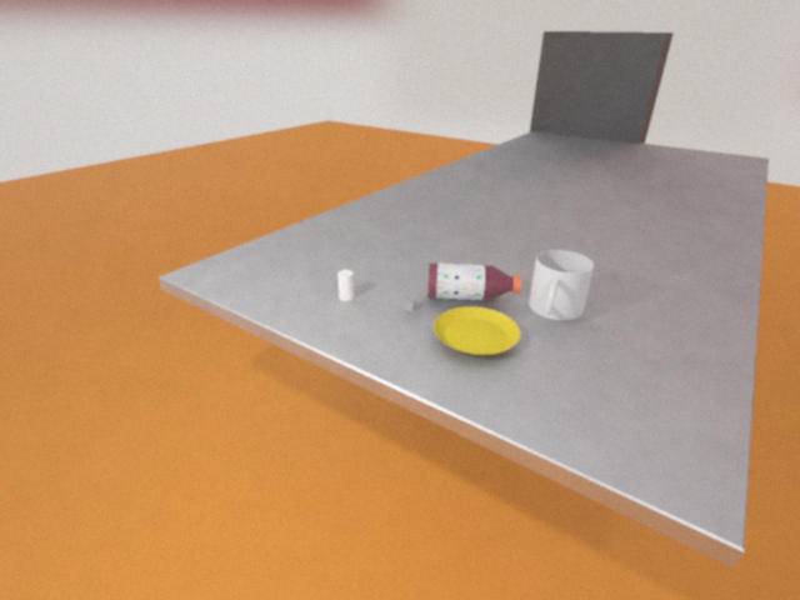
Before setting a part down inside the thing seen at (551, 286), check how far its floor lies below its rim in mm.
81

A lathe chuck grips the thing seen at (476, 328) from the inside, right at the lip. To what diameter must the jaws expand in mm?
131

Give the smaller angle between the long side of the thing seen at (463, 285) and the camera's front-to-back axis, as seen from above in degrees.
86

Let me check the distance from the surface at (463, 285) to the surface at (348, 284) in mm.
198

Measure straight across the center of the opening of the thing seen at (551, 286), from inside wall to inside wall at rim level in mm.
89

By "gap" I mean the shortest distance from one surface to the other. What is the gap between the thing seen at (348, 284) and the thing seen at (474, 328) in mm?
166

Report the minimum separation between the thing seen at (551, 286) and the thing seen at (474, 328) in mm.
52

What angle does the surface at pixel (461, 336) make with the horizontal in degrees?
0

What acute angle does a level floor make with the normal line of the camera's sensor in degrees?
30

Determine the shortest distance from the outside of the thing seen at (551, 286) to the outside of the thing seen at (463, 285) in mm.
19

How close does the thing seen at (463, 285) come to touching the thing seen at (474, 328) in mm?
29

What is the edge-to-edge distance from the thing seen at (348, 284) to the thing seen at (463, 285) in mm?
131

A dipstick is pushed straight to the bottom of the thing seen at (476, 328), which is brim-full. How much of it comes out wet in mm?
12

